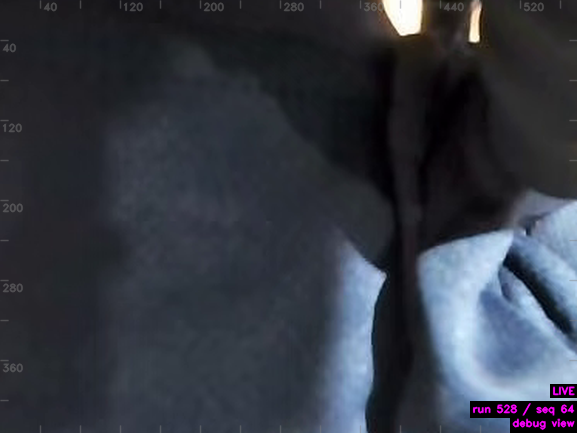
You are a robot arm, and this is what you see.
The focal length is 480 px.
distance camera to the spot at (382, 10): 121 mm.
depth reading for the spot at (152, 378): 103 mm.
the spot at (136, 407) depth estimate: 105 mm.
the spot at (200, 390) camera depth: 99 mm.
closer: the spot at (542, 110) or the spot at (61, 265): The spot at (542, 110).
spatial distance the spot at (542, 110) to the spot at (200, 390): 84 mm.
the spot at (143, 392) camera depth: 105 mm.
